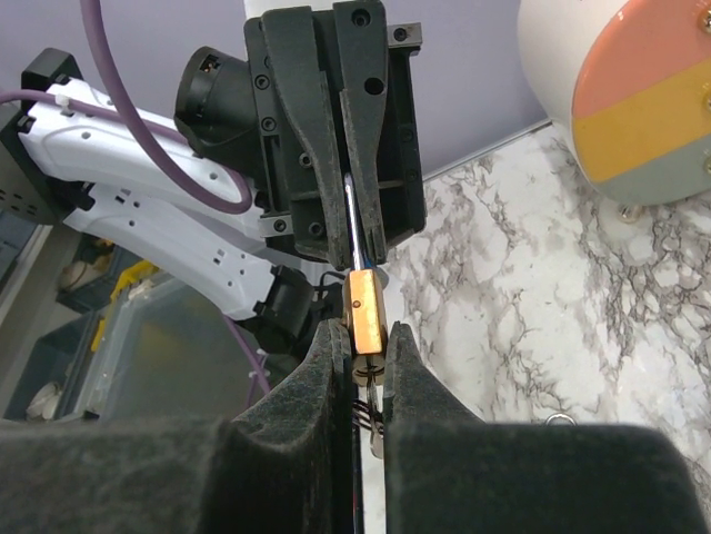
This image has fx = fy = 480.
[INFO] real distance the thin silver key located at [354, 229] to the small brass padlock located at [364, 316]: 32 millimeters
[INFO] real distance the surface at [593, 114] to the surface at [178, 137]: 330 millimeters
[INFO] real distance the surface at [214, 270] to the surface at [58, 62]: 216 millimeters
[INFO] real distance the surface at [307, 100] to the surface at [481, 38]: 534 millimeters
